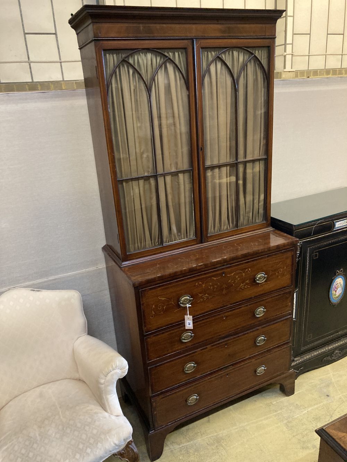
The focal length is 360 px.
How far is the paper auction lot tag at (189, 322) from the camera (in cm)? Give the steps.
Edges: (188, 315), (189, 329)
Physical size ≈ 7.6 cm
Apparent size = √((189 − 188)² + (329 − 315)²) = 14 px
Depth = focal length × physical size / apparent size = 360 × 7.6 / 14 = 195.4 cm
